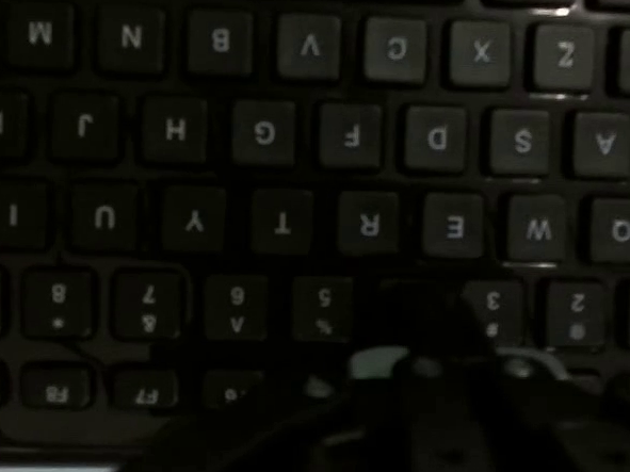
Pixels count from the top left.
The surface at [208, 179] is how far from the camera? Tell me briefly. The depth is 0.170 m.
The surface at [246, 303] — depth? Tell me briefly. Somewhere near 0.169 m.
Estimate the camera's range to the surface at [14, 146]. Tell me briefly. Somewhere near 0.163 m.
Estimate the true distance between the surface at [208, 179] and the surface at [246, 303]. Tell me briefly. About 0.028 m apart.
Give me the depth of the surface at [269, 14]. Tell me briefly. Roughly 0.171 m from the viewpoint.
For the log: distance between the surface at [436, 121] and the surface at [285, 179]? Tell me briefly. I'd say 0.035 m.
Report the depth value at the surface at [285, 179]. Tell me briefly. 0.171 m.
